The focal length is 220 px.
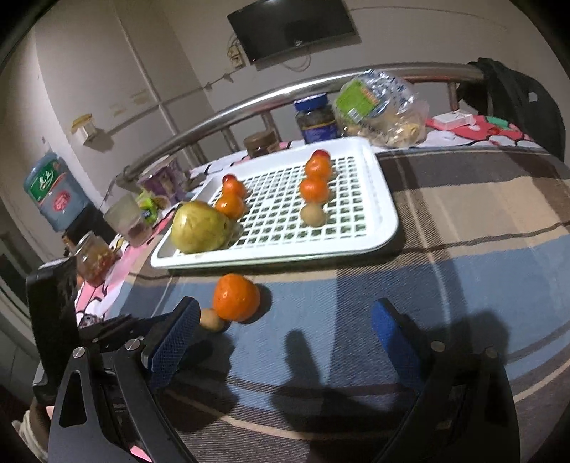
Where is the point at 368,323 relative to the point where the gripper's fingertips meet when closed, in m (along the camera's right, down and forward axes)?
(0.065, 0.030, 0.024)

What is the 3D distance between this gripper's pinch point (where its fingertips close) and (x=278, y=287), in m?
0.083

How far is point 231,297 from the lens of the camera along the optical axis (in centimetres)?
17.6

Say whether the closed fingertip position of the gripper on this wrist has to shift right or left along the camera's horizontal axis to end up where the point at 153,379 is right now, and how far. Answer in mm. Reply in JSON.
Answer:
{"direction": "left", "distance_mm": 51}

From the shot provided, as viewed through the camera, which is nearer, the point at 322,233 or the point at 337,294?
the point at 337,294

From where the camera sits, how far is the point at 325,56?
3.585 ft

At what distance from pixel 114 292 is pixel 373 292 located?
0.420m

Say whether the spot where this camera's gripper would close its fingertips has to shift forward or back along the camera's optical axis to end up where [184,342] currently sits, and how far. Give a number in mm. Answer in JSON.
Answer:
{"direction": "back", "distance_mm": 41}

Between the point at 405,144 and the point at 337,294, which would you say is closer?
the point at 337,294

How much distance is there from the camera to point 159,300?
259 millimetres

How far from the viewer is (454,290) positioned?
0.449ft

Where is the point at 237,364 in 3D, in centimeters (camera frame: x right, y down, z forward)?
(-4.0, 10.9, 16.4)

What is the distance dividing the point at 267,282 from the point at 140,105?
1378mm

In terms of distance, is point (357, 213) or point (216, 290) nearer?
point (216, 290)

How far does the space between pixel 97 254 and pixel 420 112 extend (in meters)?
0.776

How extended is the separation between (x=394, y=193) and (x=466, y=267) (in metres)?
0.135

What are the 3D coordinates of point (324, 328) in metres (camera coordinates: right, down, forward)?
(0.033, 0.073, 0.164)

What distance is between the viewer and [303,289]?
20.0cm

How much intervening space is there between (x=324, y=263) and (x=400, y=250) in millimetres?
78

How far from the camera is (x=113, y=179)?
32.33 inches

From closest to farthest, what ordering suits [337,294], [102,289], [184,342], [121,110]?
[184,342]
[337,294]
[102,289]
[121,110]

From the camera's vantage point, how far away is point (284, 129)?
1551 mm

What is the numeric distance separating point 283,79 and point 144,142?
104.7 centimetres

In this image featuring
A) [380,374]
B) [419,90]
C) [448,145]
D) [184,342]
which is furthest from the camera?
[419,90]

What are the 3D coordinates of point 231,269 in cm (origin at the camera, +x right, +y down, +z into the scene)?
(-6.2, 3.8, 25.3)

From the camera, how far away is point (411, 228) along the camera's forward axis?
20.1 centimetres

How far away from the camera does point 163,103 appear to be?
108.0 cm
